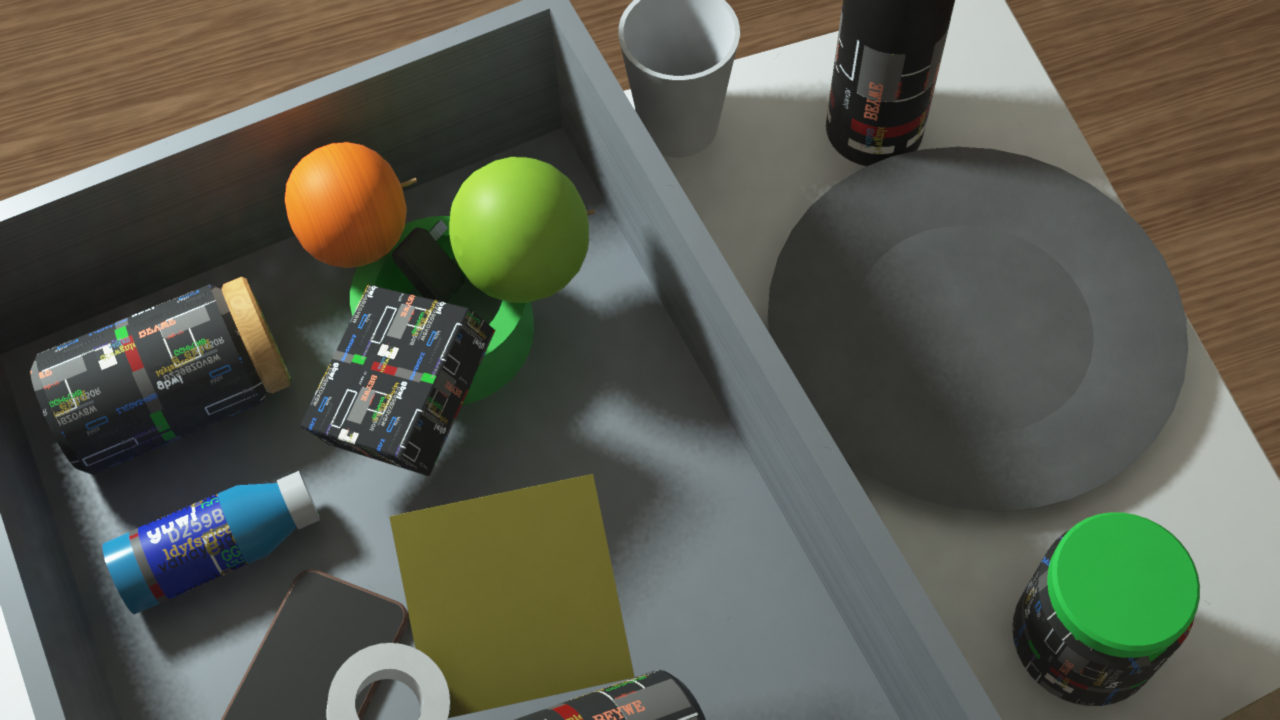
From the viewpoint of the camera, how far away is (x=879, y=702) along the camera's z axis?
0.844 m

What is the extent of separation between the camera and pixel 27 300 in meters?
0.924

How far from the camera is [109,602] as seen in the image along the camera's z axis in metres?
0.879

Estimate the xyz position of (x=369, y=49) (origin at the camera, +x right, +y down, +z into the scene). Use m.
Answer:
(-0.330, -0.379, 1.922)

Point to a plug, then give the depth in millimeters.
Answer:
(429, 264), 908 millimeters

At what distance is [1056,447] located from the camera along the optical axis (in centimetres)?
90.3

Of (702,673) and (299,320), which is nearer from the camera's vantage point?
(702,673)

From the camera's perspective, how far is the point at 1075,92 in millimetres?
1871

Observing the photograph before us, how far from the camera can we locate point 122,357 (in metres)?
0.866

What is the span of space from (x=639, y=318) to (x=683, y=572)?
0.541 feet

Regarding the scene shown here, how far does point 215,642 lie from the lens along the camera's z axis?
0.867 m

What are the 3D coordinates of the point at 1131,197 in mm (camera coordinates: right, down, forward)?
(562, -186, 1801)

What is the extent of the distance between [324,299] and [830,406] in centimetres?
31.6

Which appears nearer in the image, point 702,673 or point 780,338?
point 702,673

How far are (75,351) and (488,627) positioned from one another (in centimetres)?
29.0

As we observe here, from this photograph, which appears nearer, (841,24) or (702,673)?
(702,673)

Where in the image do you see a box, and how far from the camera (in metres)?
[398, 378], 0.840 metres

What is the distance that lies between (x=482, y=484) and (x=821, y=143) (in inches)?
12.47

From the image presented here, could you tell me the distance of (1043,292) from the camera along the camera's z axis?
95.9 cm
